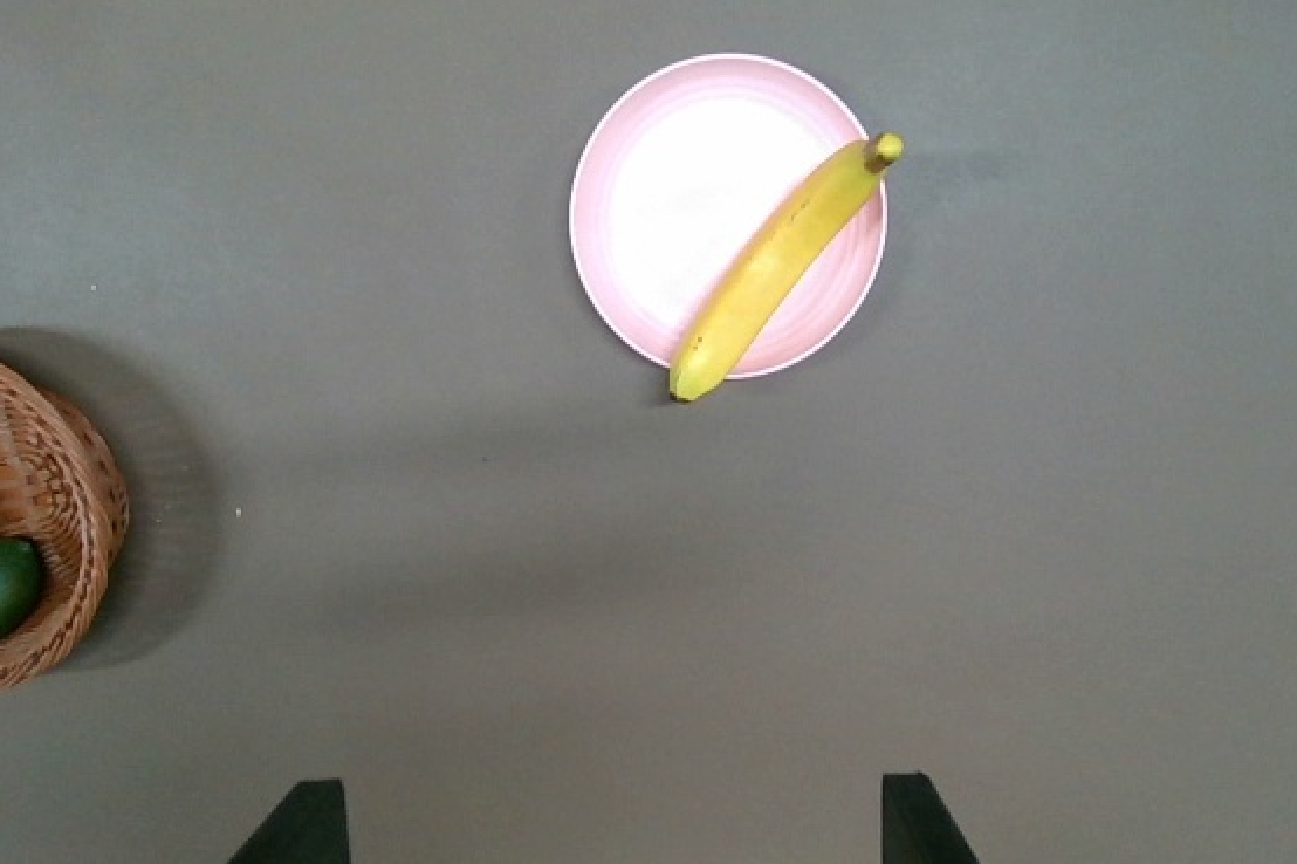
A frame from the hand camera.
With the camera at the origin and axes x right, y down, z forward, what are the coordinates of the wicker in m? -0.439, 0.005, 0.607
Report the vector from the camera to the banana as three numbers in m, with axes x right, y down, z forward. 0.096, -0.159, 0.517
